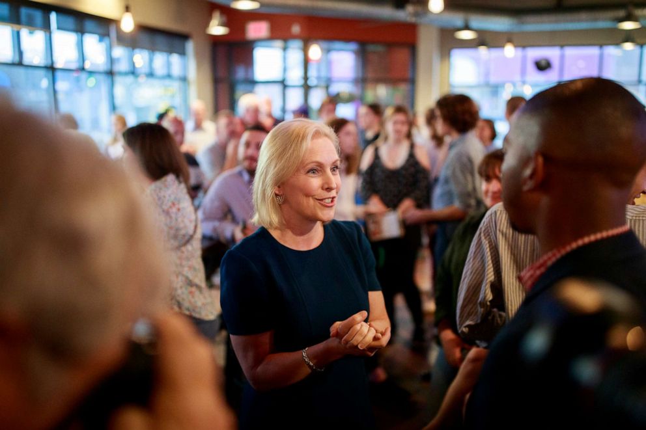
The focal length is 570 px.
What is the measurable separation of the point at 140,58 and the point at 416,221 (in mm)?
8148

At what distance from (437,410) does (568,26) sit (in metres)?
11.1

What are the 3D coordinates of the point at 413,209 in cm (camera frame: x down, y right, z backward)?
(-4, 69, -433)

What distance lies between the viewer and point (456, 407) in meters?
1.62

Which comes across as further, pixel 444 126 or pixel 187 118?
pixel 187 118

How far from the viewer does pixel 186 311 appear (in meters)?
2.73

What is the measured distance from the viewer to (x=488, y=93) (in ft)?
49.5

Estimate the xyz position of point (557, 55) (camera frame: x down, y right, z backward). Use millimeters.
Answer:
(-4088, 5998, -14500)

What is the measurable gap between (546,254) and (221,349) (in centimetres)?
360

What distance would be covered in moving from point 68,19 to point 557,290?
30.2 feet

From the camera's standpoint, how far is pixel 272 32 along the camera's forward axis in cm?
1314

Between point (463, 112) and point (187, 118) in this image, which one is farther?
point (187, 118)

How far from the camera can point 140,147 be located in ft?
8.98

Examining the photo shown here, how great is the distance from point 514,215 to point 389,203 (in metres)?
3.40

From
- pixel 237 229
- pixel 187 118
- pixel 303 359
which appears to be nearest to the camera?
pixel 303 359

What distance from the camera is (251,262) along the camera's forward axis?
1.69m

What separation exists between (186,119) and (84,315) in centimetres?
1266

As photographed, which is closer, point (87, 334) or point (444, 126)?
point (87, 334)

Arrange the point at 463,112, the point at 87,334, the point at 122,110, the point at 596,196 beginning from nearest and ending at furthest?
the point at 87,334, the point at 596,196, the point at 463,112, the point at 122,110

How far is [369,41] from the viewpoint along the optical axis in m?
13.9

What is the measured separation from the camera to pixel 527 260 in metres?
1.57

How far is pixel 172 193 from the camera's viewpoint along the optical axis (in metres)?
2.73

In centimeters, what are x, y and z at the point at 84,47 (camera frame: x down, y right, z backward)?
(-265, -377, -893)
